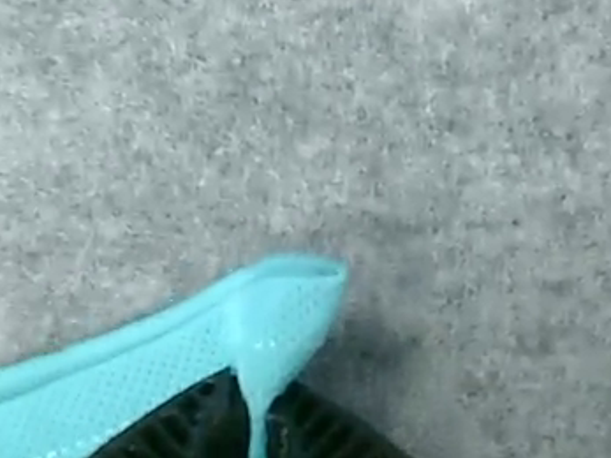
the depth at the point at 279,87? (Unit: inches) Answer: 5.8 in.
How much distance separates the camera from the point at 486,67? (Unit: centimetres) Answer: It's roughly 14.4 cm from the lens.
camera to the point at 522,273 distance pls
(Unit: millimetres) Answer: It's 139 mm away.
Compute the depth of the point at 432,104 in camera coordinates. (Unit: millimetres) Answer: It's roughly 144 mm from the lens.
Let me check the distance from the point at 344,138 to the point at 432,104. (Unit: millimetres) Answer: Close to 17 mm.
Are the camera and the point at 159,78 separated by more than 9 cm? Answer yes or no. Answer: yes
